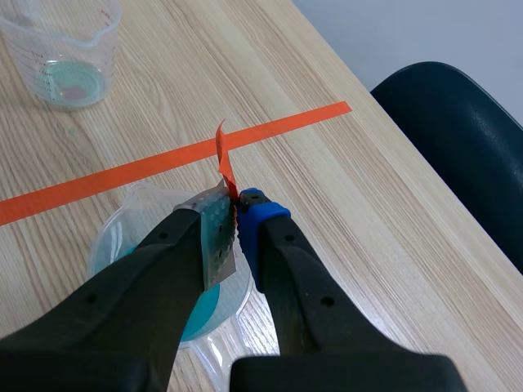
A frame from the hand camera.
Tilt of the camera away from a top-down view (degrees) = 35
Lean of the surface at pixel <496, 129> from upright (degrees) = 59
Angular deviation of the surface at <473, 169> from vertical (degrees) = 32
